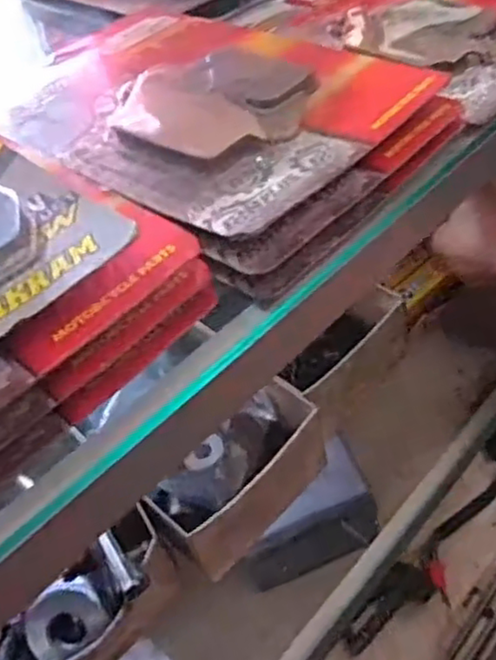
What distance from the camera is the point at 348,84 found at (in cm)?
24.2

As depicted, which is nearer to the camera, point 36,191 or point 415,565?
point 36,191

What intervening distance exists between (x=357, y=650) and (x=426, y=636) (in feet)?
0.19

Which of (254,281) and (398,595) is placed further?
(398,595)

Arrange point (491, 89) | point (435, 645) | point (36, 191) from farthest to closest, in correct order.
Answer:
point (435, 645)
point (491, 89)
point (36, 191)

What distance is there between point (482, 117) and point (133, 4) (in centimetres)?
20.3

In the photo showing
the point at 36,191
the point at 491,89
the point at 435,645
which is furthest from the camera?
the point at 435,645

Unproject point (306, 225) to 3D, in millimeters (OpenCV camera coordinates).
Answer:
(18, -33, 202)

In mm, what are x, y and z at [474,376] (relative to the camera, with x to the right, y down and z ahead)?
(240, 48, 683)

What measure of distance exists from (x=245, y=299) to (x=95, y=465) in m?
0.06

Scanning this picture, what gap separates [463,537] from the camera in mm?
594

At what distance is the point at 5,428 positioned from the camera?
0.17 meters

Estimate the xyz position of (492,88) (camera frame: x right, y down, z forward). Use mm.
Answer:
(100, -99, 256)

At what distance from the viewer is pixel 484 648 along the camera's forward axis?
0.53 meters

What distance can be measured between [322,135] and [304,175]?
0.082 feet

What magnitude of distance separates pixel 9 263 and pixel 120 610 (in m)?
0.20

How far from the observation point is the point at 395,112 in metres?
0.22

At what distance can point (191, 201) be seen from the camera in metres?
0.21

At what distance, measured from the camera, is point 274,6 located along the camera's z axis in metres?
0.34

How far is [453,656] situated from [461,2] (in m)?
0.48

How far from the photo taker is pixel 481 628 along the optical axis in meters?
0.54

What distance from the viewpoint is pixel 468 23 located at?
29.0 cm

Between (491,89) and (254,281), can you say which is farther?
(491,89)
